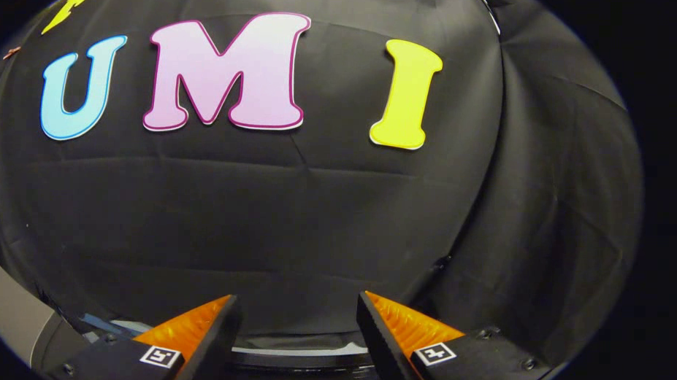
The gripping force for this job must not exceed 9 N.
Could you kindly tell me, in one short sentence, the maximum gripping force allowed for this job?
The maximum gripping force allowed is 9 N.
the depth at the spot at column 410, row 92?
493 millimeters
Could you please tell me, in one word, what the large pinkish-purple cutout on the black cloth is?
Letter
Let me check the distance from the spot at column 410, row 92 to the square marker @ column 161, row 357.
598 millimeters
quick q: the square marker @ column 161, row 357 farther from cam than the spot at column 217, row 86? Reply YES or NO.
NO
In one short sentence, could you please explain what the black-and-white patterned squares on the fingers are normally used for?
They are normally used to help a camera track position.
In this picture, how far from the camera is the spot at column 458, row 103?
526 millimeters
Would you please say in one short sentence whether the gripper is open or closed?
The gripper is open.
